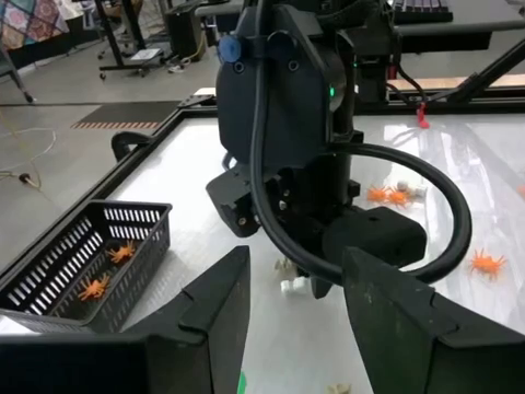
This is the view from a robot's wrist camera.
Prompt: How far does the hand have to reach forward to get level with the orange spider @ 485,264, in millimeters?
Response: 193

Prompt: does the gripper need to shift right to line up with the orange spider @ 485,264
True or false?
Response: True.

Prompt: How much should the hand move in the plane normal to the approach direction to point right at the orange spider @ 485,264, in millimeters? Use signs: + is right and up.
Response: (194, -113)

